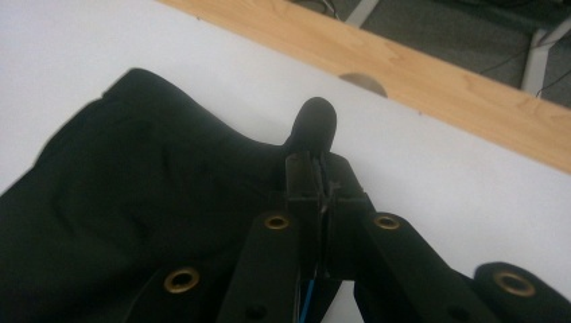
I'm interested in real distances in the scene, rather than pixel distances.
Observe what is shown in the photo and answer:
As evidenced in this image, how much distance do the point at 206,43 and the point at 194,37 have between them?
0.013 m

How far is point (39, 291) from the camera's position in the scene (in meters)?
0.124

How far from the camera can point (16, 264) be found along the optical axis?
0.131 m

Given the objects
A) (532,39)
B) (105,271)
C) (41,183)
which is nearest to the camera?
(105,271)

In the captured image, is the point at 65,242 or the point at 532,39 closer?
the point at 65,242

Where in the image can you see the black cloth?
[317, 124]

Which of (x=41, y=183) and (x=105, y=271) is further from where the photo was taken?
(x=41, y=183)

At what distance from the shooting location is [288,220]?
0.240ft

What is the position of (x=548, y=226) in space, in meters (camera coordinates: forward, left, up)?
(0.185, -0.168, -0.042)

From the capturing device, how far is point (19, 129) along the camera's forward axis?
182 mm

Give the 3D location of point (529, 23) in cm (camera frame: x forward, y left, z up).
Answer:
(141.6, -119.1, 67.0)

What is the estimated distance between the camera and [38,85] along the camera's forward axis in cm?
20.0

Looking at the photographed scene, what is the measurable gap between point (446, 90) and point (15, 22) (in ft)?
1.202

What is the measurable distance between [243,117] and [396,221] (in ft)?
0.488

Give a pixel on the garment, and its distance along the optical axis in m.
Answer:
(135, 195), 0.168 m

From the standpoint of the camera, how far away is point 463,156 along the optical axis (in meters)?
0.207

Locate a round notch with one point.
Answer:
[364,82]

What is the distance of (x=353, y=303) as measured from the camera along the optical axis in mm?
144

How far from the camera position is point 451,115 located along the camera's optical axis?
0.841 ft

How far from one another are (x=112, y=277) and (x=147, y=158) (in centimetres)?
7.1
